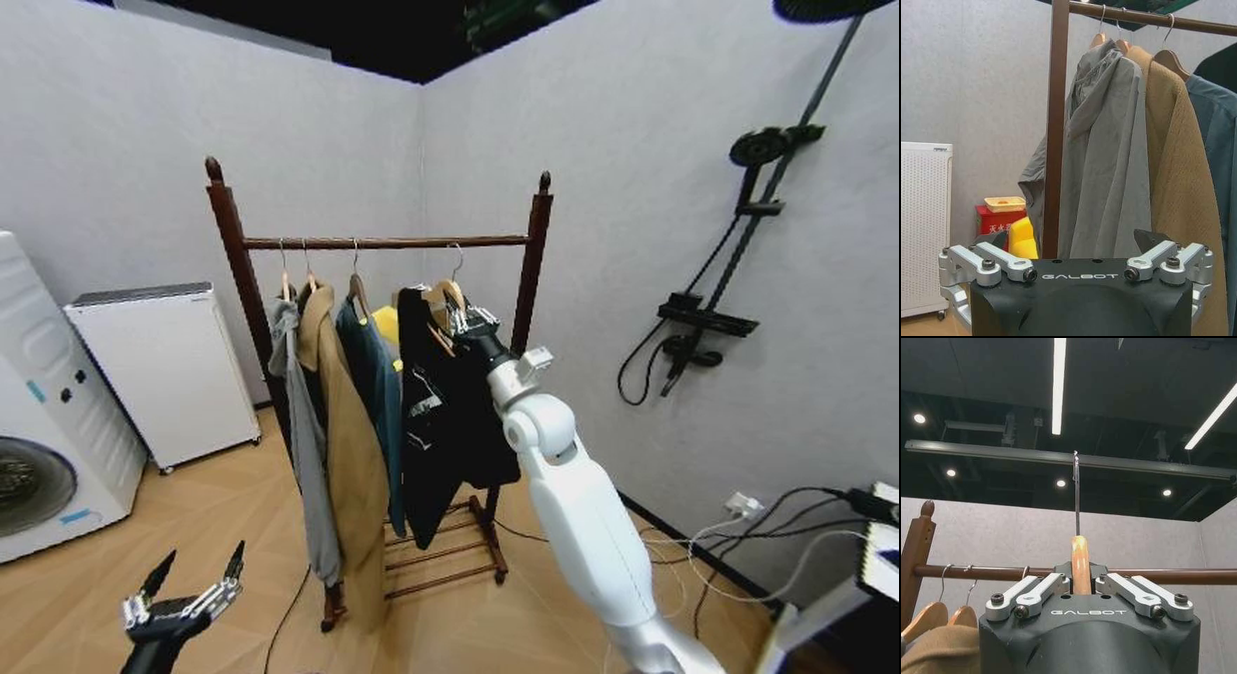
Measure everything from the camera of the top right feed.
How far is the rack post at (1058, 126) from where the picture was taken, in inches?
22.2 inches
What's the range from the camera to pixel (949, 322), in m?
1.625 metres
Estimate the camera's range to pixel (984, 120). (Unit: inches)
80.0 inches
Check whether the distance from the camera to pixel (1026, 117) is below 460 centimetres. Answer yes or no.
Yes
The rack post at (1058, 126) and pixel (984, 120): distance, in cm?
161.3 centimetres
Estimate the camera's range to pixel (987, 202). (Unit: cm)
202.2 centimetres
